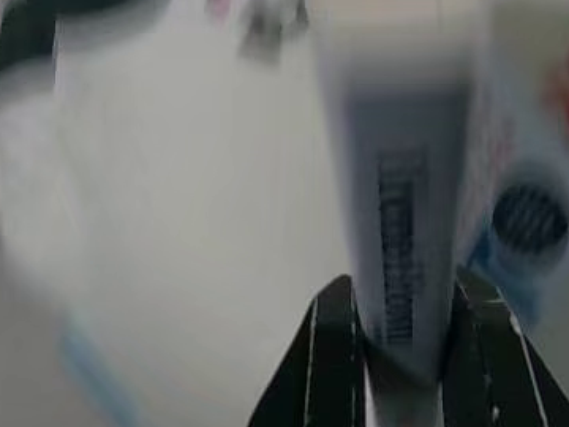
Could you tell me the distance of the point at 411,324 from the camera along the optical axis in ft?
0.26

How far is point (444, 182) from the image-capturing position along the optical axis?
0.06 metres

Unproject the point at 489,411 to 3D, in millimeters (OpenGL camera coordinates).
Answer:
(23, -22, -70)

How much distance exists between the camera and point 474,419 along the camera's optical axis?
74 millimetres

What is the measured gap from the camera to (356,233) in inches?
2.68

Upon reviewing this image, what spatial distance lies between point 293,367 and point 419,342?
16 millimetres

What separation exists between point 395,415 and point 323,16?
2.54 inches

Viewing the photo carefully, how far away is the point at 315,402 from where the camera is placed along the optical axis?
2.91 inches

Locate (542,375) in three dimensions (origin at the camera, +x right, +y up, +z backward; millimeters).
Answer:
(30, -19, -73)

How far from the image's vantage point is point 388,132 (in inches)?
2.34

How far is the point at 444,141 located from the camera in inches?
2.33

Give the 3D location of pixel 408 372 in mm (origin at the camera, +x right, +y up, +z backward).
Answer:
(17, -22, -88)

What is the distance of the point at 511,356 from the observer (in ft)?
0.25

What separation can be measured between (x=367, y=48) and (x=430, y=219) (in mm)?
18

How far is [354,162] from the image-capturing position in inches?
2.40
